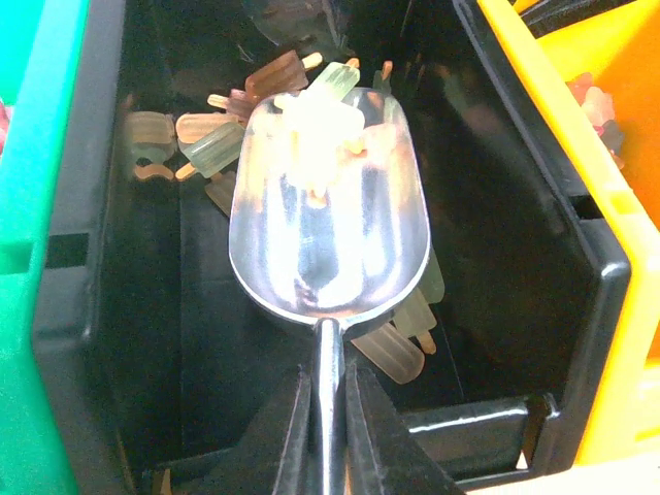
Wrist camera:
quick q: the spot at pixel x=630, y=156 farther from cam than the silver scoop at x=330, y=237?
Yes.
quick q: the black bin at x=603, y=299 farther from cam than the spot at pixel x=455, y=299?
No.
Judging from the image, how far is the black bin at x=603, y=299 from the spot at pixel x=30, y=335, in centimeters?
11.7 centimeters.
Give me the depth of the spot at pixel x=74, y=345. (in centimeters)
7.2 centimeters.
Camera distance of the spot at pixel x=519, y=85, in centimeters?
11.8 centimeters.
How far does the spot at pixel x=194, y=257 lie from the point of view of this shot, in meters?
0.165 meters.
